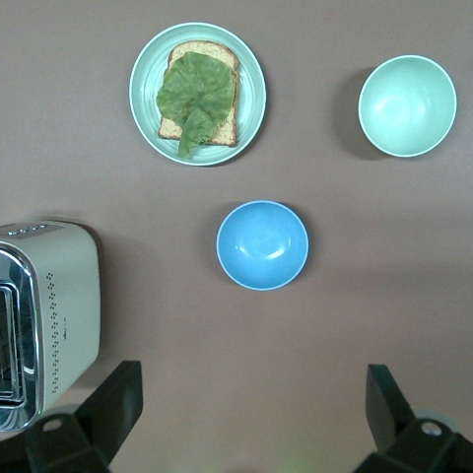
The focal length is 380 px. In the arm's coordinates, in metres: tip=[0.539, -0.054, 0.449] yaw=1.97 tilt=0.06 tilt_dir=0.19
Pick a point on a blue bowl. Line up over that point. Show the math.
Blue bowl: at (261, 236)
Going straight down, the gripper lands at: (276, 239)
Gap right in the picture ≈ -0.023 m
Gap up in the picture ≈ 0.003 m
Picture right, in the arm's axes = (cos(yaw), sin(yaw)) = (cos(1.97), sin(1.97)) = (-0.389, 0.921)
Picture up, in the arm's axes = (-sin(yaw), cos(yaw)) = (-0.921, -0.389)
Move = gap right * picture right + gap up * picture up = -0.023 * (-0.389, 0.921) + 0.003 * (-0.921, -0.389) = (0.006, -0.022) m
Target = tip + move = (0.539, -0.054) + (0.006, -0.022) = (0.545, -0.076) m
Distance to move = sqrt(0.006^2 + (-0.022)^2) = 0.023 m
Lined up before the move (within 0.02 m)? 0.023 >= 0.02, so no
